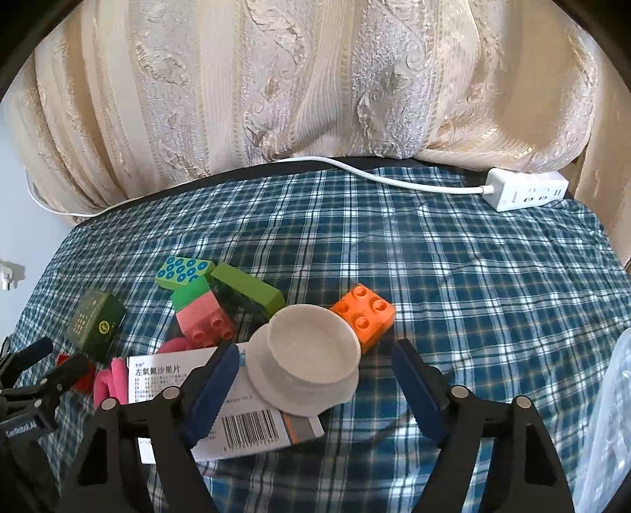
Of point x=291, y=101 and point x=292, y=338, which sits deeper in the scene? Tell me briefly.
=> Point x=291, y=101 is the more distant one.
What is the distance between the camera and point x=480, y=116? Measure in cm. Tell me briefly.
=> Estimated at 21.4 centimetres.
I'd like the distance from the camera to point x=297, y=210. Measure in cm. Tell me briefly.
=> Around 24.7 centimetres.
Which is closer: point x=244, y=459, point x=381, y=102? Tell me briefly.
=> Point x=244, y=459 is closest.
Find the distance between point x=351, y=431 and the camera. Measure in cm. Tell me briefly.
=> Close to 11.5 centimetres.
